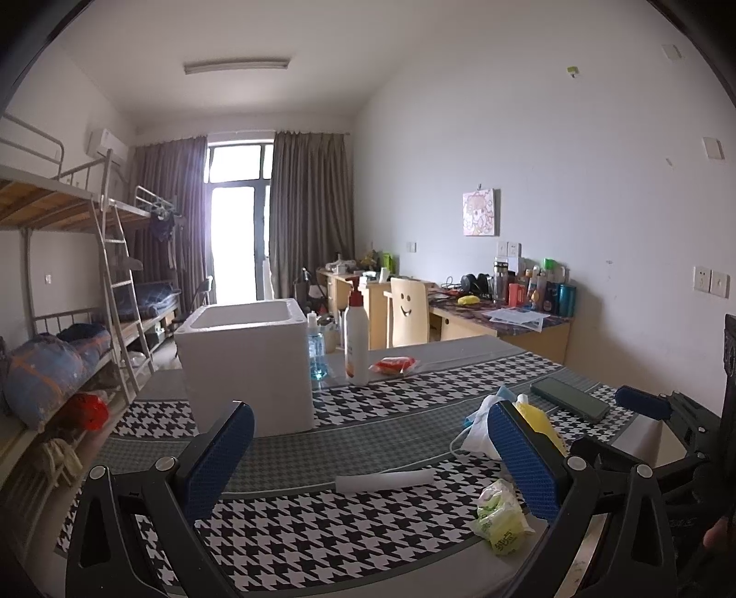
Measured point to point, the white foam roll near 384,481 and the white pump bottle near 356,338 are 27 cm apart.
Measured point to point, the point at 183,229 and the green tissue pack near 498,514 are 402 cm apart.
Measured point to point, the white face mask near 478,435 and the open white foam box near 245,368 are 30 cm apart.
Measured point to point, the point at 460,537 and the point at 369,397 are 30 cm apart.
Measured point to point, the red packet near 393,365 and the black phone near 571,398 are 35 cm apart.
